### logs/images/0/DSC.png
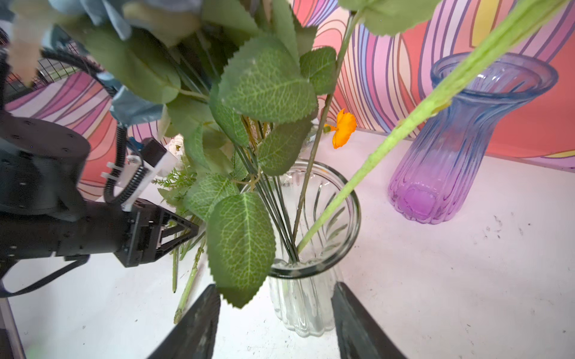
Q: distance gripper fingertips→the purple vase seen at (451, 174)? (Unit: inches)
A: From the fingertips, the distance to the purple vase seen at (451, 174) comes to 11.7 inches.
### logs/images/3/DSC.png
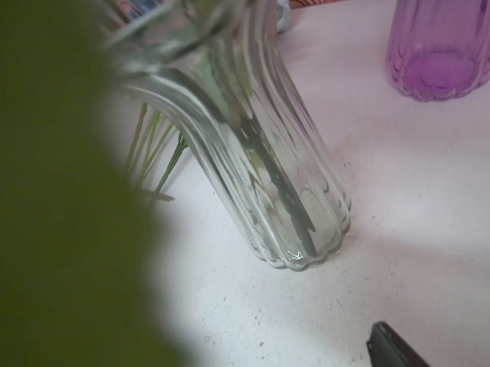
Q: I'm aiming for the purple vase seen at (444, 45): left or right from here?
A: From the hand's current position, the purple vase seen at (444, 45) is to the right.
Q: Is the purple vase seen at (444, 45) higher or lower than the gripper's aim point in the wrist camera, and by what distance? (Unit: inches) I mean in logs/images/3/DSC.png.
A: Relative to where the jaws point in the wrist view, the purple vase seen at (444, 45) is 3.8 inches up.
